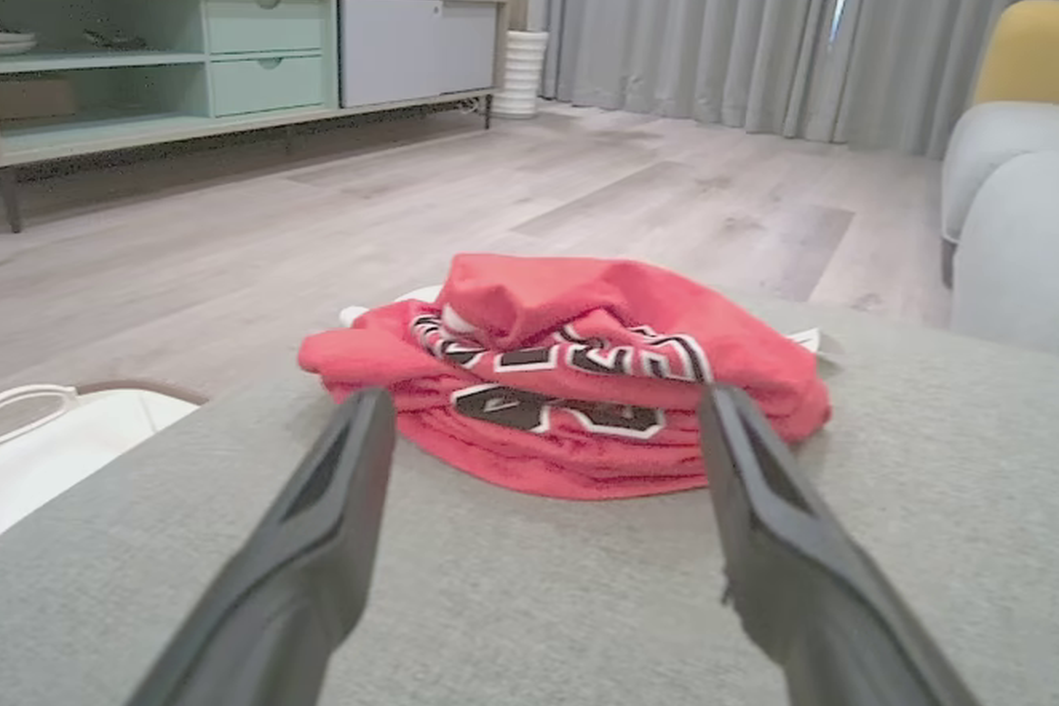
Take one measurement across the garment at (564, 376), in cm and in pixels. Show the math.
Physical size ≈ 9.7 cm
Opposite edges: (559, 497), (570, 257)
Size in pixels = √((570 − 559)² + (497 − 257)²) = 240 px
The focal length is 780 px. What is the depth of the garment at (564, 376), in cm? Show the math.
Distance = focal length × physical size ÷ size in pixels = 780 × 9.7 ÷ 240 = 31.5 cm
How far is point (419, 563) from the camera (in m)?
0.27
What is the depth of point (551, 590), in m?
0.26
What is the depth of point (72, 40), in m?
1.85
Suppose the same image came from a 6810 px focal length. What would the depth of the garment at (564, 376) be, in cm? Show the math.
Distance = focal length × physical size ÷ size in pixels = 6810 × 9.7 ÷ 240 = 275.2 cm
